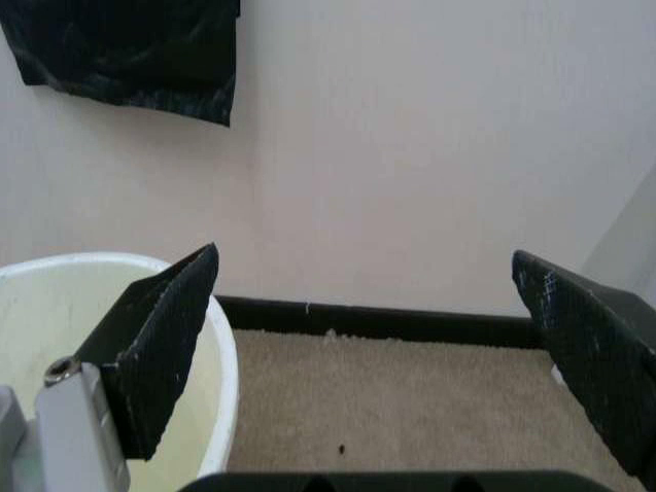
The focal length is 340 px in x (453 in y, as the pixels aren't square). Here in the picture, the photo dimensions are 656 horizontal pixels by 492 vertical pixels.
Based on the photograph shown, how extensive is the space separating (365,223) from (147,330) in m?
0.46

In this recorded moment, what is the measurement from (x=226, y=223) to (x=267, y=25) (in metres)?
0.23

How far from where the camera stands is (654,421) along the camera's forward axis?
0.229 ft

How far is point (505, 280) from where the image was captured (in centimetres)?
55.2

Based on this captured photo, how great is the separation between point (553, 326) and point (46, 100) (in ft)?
2.04

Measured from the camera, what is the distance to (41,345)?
0.27 m

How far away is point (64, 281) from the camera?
0.26 meters

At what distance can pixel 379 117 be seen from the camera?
0.46 m

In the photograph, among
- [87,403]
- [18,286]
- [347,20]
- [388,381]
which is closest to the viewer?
[87,403]

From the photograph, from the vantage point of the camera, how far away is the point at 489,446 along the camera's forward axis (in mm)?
476

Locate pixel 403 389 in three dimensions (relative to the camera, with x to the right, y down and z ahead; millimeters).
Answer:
(119, 171, 532)

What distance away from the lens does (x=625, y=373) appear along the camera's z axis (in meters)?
0.08

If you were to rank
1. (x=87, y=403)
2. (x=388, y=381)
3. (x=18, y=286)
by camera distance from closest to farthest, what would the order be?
(x=87, y=403)
(x=18, y=286)
(x=388, y=381)

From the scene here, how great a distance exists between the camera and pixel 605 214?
0.50 meters

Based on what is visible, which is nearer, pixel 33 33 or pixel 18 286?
pixel 18 286

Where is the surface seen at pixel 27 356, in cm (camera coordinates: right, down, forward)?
(-24.9, 6.9, 27.1)

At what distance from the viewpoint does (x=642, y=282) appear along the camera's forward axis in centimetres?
49.5

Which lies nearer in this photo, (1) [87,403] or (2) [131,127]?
(1) [87,403]

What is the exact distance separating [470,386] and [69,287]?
542 millimetres

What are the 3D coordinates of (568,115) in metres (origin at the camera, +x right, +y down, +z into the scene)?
(0.325, -0.132, 0.450)

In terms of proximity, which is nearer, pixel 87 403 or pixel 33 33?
pixel 87 403

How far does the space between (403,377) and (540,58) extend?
15.42 inches

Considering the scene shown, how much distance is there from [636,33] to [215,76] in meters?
0.53
